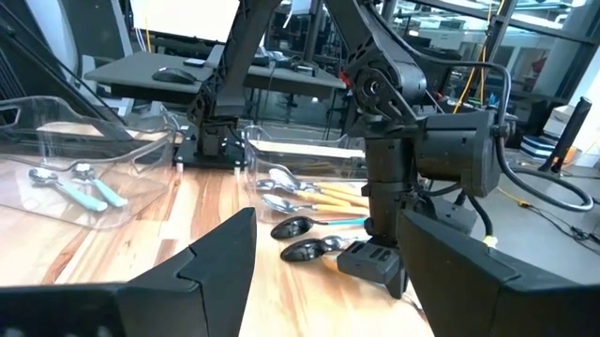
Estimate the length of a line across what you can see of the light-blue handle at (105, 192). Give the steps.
Physical size ~ 4.7 cm
Edge pixels: (94, 184), (123, 205)
Size in the image = sqrt((123 - 94)**2 + (205 - 184)**2) = 36 px
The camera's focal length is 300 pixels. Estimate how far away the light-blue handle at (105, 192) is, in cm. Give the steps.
Depth = focal length * physical size / size in the image = 300 * 4.7 / 36 = 39.2 cm
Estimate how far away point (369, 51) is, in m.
0.307
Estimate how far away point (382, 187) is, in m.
0.330
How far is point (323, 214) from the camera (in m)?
0.519
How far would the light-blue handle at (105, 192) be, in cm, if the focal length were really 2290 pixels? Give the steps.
Depth = focal length * physical size / size in the image = 2290 * 4.7 / 36 = 299.0 cm
